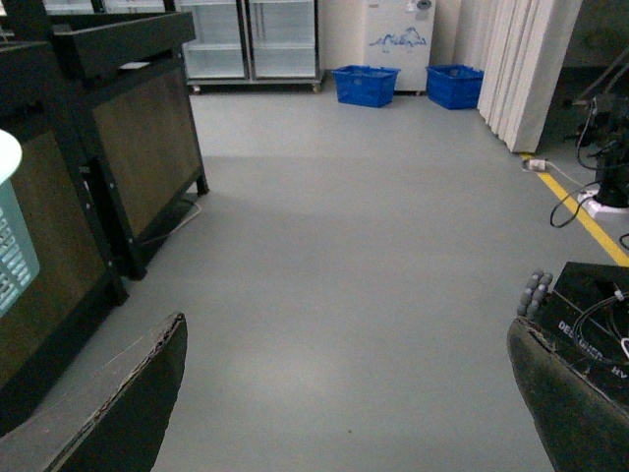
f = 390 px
[request] Which is nearest the camera out of the spot at pixel (x=77, y=178) and the spot at pixel (x=536, y=342)?
[reply] the spot at pixel (x=536, y=342)
[request] Given the spot at pixel (x=601, y=417) and the spot at pixel (x=21, y=362), return the one farther from the camera.
[reply] the spot at pixel (x=21, y=362)
[request] Give the range difference of the spot at pixel (x=83, y=193) relative to the spot at pixel (x=568, y=436). Use centimetres.
[reply] 93.3 cm
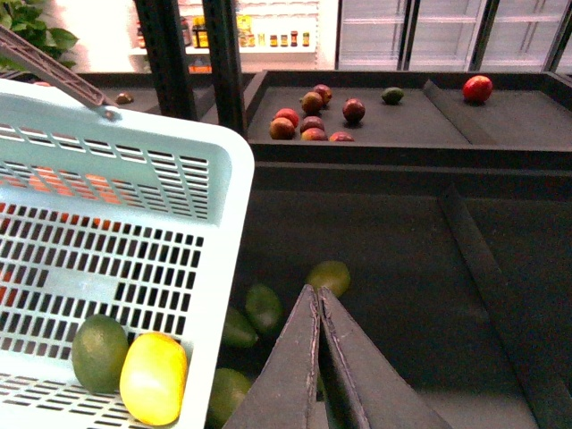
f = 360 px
[request] Which is nearest the camera out of the spot at pixel (x=57, y=147) and the spot at pixel (x=75, y=115)?
[reply] the spot at pixel (x=75, y=115)
[request] Given the spot at pixel (x=25, y=290) and the spot at pixel (x=309, y=327), return the one farther from the camera.
[reply] the spot at pixel (x=25, y=290)
[request] Give the range difference of the spot at pixel (x=481, y=347) relative to the spot at pixel (x=227, y=206). Use centimetres.
[reply] 26.9 cm
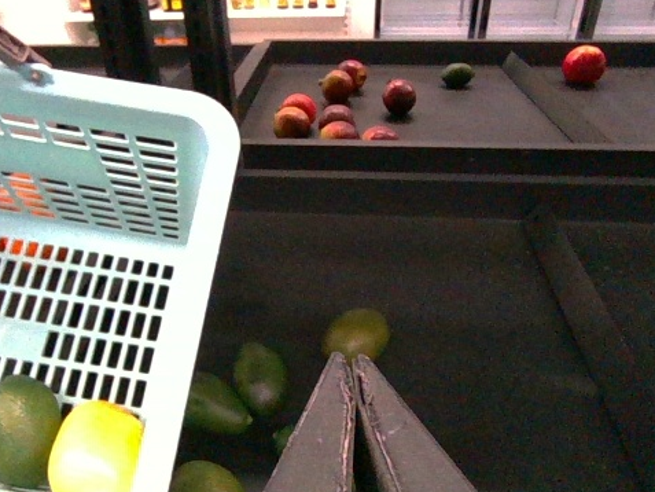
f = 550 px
[request] Which is nearest the camera out of the spot at pixel (x=540, y=330) and the spot at pixel (x=15, y=327)?
[reply] the spot at pixel (x=15, y=327)
[request] Given the spot at pixel (x=127, y=358) and the spot at pixel (x=581, y=359), return the one farther from the camera.
[reply] the spot at pixel (x=581, y=359)
[request] Give the range difference of the spot at pixel (x=194, y=25) relative to the spot at pixel (x=414, y=462). Use centimetres.
[reply] 76.8 cm
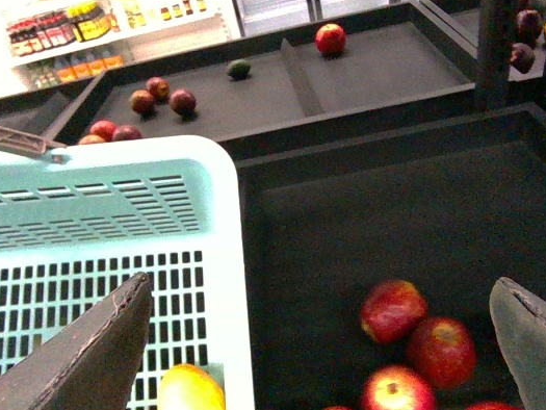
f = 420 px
[request] Which is nearest the camera out of the spot at pixel (x=33, y=258) and the spot at pixel (x=88, y=334)?
[reply] the spot at pixel (x=88, y=334)
[request] Given the spot at pixel (x=36, y=351) and the spot at pixel (x=41, y=329), return the one farther from the camera.
[reply] the spot at pixel (x=41, y=329)
